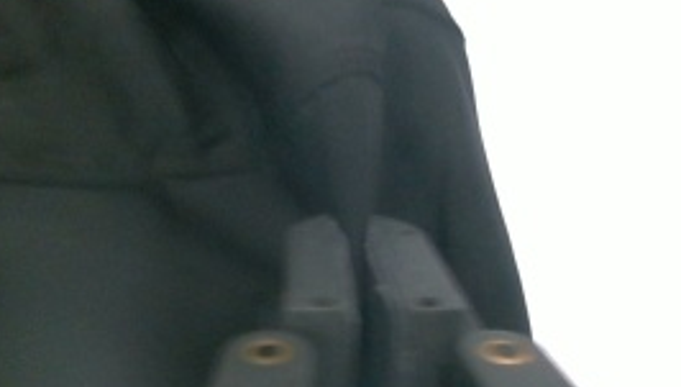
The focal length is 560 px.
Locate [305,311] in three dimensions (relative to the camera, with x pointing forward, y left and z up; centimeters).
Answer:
(7.8, 0.5, -1.7)

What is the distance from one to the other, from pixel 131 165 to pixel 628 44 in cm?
16.2

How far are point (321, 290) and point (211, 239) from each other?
8.4 centimetres

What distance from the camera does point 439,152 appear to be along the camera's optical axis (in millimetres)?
161

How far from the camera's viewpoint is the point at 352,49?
6.18 inches

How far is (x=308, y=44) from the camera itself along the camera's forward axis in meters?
0.158

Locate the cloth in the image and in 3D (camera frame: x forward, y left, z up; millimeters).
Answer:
(16, 239), at (157, 96, -14)

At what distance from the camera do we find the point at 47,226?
16.0cm

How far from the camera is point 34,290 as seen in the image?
0.153 meters

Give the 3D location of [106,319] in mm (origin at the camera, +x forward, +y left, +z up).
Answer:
(148, 65, -35)

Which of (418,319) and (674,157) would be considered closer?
(418,319)

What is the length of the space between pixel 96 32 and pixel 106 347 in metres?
0.098

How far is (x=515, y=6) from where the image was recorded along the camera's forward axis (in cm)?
19.3

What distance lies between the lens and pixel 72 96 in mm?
171

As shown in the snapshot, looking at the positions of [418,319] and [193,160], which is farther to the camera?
[193,160]

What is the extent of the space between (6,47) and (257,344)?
155 mm

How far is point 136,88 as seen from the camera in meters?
0.171
